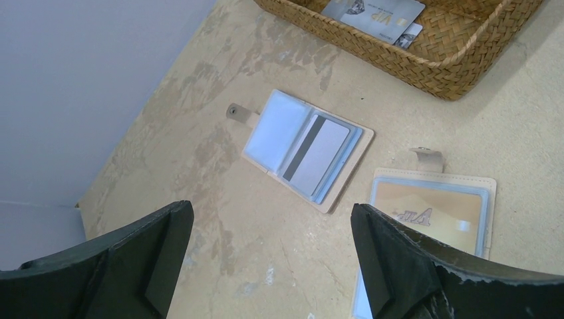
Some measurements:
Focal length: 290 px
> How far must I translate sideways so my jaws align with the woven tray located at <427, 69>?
right 12.8cm
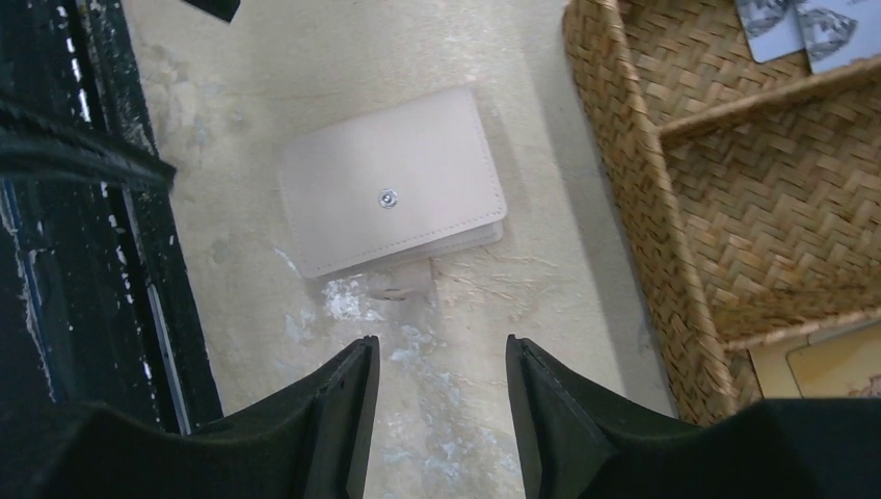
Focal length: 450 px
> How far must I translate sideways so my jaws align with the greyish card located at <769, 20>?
right 15.5cm
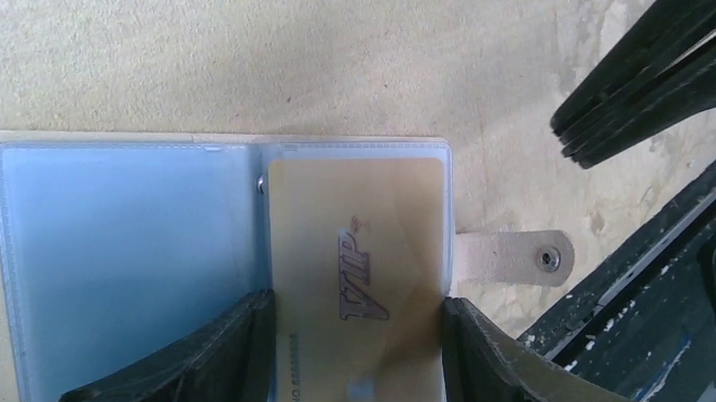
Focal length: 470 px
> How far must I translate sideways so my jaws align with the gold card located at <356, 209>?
left 0.1cm
